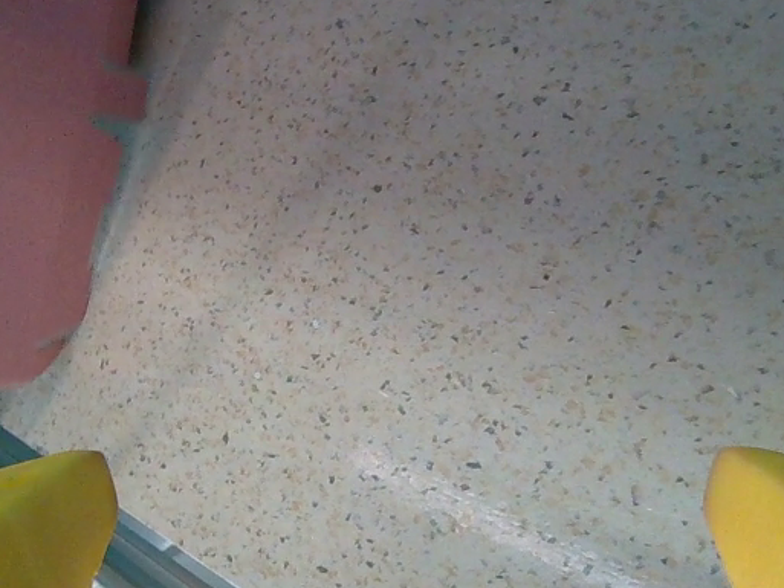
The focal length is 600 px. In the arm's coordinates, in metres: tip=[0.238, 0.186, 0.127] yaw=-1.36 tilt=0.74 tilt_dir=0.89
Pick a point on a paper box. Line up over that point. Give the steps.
Paper box: at (0, 144)
Spot straight below the gripper: (590, 391)
Offset right in the image ≈ -0.233 m
Offset up in the image ≈ 0.103 m
Image right, in the arm's axes = (cos(yaw), sin(yaw)) = (cos(-1.36), sin(-1.36)) = (0.209, -0.978)
Image up, in the arm's axes = (-sin(yaw), cos(yaw)) = (0.978, 0.209)
Move = offset right * image right + offset up * image up = -0.233 * (0.209, -0.978) + 0.103 * (0.978, 0.209) = (0.052, 0.249) m
Goal = tip + move = (0.238, 0.186) + (0.052, 0.249) = (0.290, 0.435) m
Length of the move = sqrt(0.052^2 + 0.249^2) = 0.254 m
Lined up already (within 0.02 m)? 0.254 >= 0.02, so no
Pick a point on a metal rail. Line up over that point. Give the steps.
Metal rail: at (155, 565)
Spot straight below the gripper: (590, 391)
Offset right in the image ≈ -0.220 m
Offset up in the image ≈ -0.099 m
Image right, in the arm's axes = (cos(yaw), sin(yaw)) = (cos(-1.36), sin(-1.36)) = (0.209, -0.978)
Image up, in the arm's axes = (-sin(yaw), cos(yaw)) = (0.978, 0.209)
Move = offset right * image right + offset up * image up = -0.220 * (0.209, -0.978) + (-0.099) * (0.978, 0.209) = (-0.143, 0.194) m
Goal = tip + move = (0.238, 0.186) + (-0.143, 0.194) = (0.095, 0.380) m
Length of the move = sqrt((-0.143)^2 + 0.194^2) = 0.241 m
Lined up already (within 0.02 m)? 0.241 >= 0.02, so no
